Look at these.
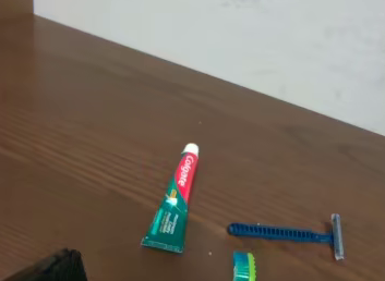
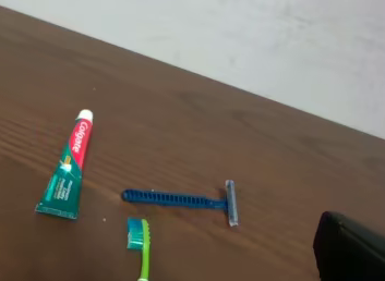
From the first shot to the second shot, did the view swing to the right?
yes

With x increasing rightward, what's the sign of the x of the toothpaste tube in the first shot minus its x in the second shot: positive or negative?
positive

